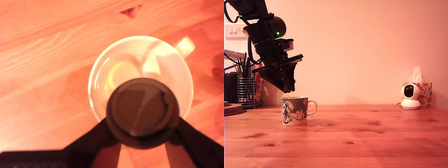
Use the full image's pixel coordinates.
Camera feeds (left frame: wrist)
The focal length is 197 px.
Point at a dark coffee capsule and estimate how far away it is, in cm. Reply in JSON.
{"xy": [142, 112], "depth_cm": 9.4}
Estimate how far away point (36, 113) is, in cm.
21.3
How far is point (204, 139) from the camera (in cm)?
8.3
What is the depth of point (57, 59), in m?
0.222
